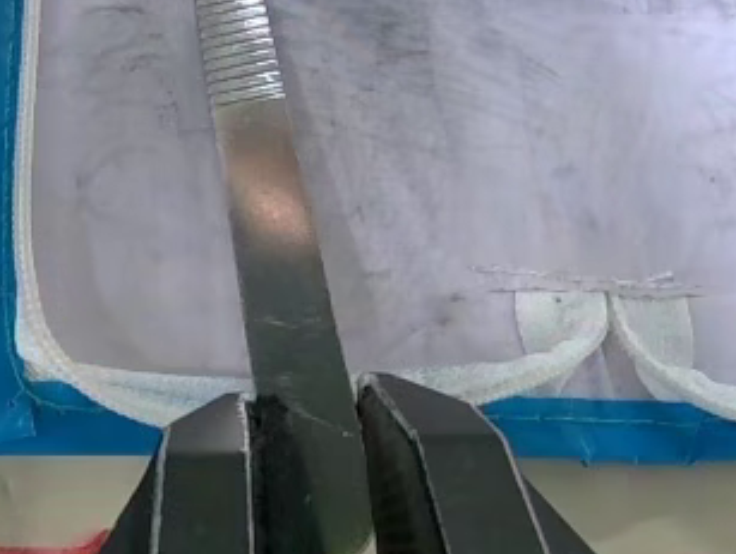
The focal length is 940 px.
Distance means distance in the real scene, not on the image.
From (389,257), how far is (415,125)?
0.078 feet

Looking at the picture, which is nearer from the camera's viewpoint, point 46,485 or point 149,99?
point 46,485

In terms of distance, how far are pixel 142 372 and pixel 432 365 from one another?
41 mm

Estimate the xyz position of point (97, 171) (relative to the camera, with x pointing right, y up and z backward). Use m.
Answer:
(-0.039, 0.015, -0.133)

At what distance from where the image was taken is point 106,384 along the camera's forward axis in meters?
0.121

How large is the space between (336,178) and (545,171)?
3.4 cm

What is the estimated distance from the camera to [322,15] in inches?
6.10

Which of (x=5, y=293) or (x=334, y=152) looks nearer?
(x=5, y=293)

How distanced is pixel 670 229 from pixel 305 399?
7.4cm

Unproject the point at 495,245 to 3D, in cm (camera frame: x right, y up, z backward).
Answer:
(1.8, 0.4, -14.5)

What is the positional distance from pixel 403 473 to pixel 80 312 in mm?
63

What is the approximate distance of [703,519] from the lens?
0.142 meters

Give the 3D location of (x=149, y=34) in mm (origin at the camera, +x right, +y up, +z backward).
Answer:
(-34, 37, -145)

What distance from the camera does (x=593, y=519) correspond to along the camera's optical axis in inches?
5.39

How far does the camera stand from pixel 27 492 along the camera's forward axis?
0.117 metres

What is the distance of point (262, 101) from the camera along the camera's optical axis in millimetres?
136

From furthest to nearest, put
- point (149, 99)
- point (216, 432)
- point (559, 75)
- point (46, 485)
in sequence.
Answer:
point (559, 75), point (149, 99), point (46, 485), point (216, 432)

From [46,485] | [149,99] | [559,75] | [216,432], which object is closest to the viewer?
[216,432]

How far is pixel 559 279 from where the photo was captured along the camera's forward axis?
0.146 m

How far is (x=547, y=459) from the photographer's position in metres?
0.137

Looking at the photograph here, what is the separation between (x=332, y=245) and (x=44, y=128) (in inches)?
1.79

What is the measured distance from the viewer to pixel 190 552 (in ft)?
0.211
